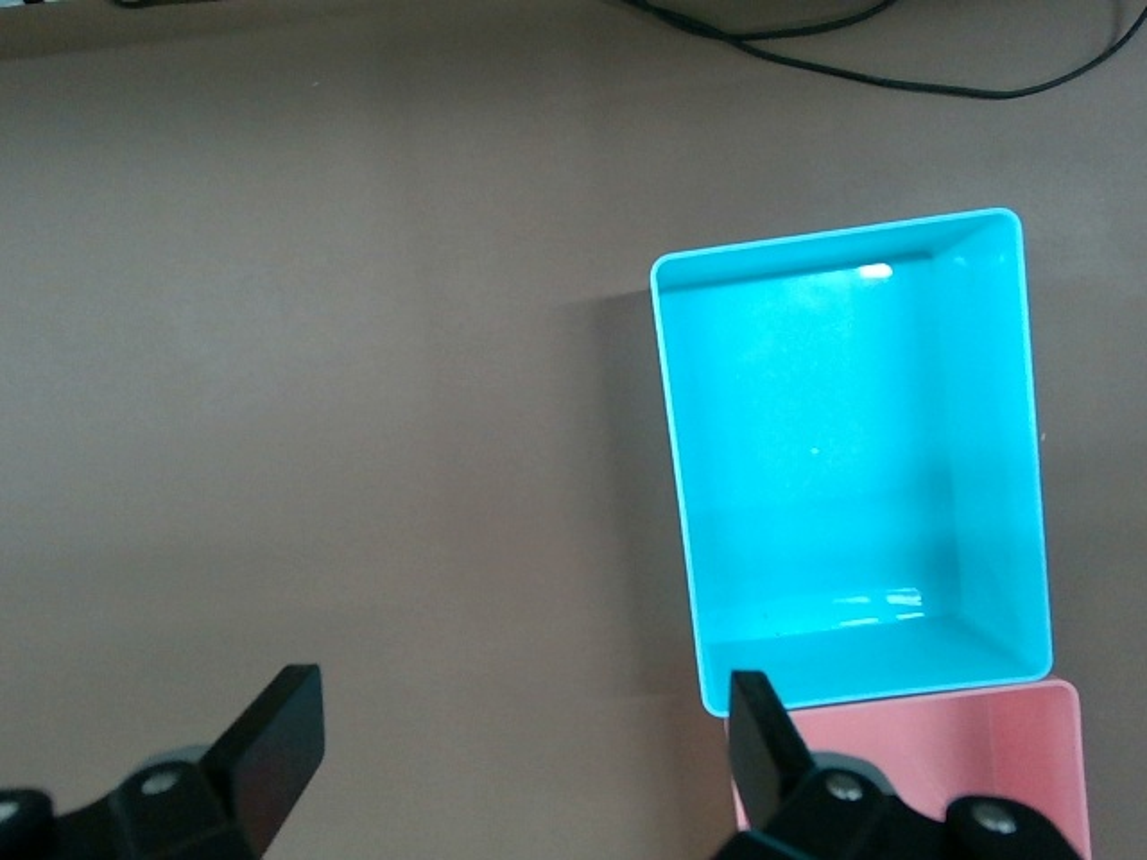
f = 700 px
How far away does the pink bin @ 1009,742 sit from the point where this was shot?
(1) 75.0 inches (2) 40.6 inches (3) 22.0 inches (4) 138.5 inches
=> 3
Find the distance between the blue bin @ 846,368 and the pink bin @ 1009,742.
(1) 13.1 inches (2) 24.0 inches
=> 1
Hey, how wide's the blue bin @ 846,368?
(1) 5.1 inches (2) 2.6 inches (3) 19.4 inches (4) 9.9 inches
=> 4
